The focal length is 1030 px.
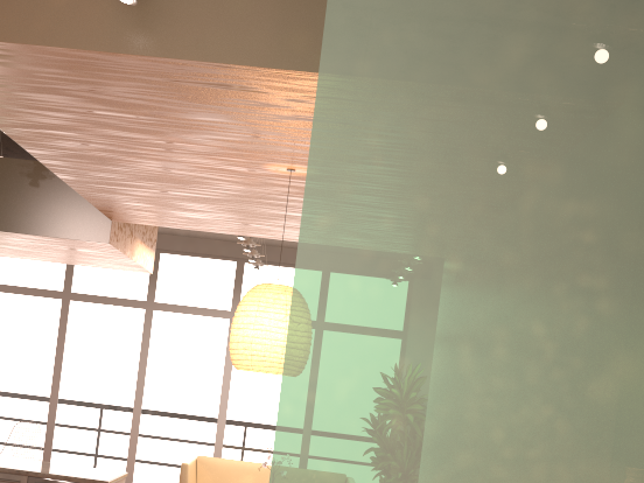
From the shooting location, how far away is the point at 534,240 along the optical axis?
8.19 feet

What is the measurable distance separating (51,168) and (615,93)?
4075mm

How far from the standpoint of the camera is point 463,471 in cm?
242

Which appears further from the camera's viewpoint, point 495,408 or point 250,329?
point 250,329

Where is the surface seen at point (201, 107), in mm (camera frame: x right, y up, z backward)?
(-492, 538, -4250)

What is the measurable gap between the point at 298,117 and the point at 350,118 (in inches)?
68.1

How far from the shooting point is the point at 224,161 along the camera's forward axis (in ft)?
17.2

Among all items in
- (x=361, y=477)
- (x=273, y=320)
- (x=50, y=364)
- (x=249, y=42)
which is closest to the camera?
(x=361, y=477)

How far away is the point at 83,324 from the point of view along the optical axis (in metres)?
12.1

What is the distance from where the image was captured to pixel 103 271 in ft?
40.1

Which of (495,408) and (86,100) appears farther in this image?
(86,100)

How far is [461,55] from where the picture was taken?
2.55 metres

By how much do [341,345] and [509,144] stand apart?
620 mm

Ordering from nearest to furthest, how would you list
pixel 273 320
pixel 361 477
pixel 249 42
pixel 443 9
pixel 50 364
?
pixel 361 477 < pixel 443 9 < pixel 249 42 < pixel 273 320 < pixel 50 364

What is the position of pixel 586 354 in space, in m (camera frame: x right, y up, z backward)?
(0.62, -0.27, -2.46)

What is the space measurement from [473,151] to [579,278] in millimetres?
390

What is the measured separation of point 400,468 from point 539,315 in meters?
0.49

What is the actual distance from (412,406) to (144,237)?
7.12m

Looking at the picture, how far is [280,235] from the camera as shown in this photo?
299 inches

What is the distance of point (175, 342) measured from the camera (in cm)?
1212

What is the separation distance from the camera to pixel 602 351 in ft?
8.07

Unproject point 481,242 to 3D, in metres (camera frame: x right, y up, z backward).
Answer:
(0.37, 0.00, -2.49)

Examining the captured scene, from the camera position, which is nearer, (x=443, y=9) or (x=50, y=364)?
(x=443, y=9)
